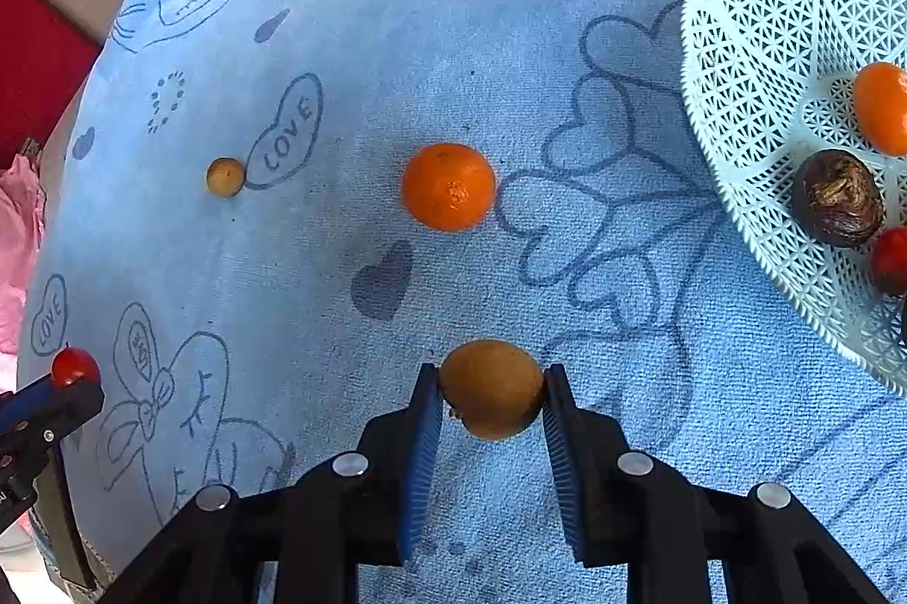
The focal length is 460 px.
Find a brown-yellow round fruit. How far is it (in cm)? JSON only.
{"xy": [491, 388], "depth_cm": 10.5}
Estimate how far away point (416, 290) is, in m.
0.20
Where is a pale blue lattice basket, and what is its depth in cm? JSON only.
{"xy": [777, 23], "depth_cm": 15.9}
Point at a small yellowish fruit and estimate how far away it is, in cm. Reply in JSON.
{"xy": [226, 176], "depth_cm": 24.4}
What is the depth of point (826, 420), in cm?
13.1
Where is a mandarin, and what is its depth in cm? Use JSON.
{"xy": [449, 187], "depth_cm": 17.9}
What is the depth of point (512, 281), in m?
0.19
